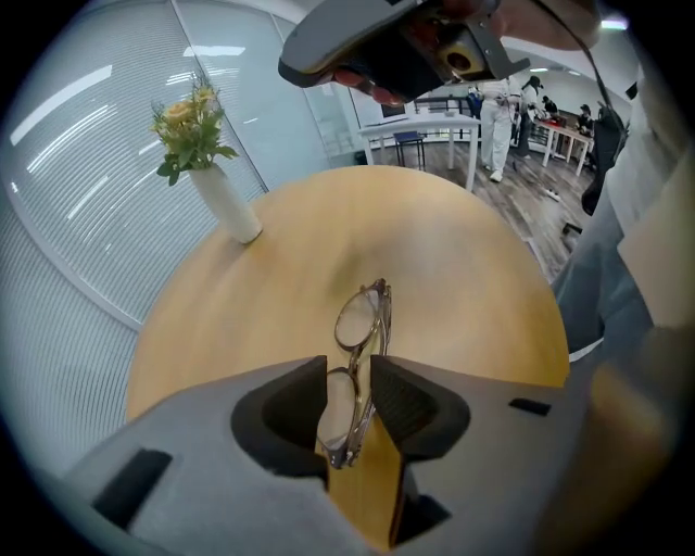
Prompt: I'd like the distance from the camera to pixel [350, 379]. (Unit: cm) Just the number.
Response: 11.9

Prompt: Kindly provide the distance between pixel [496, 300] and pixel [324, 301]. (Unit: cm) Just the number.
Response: 17.0

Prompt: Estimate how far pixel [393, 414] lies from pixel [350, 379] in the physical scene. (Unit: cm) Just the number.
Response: 5.9

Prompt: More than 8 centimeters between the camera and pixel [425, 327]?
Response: yep

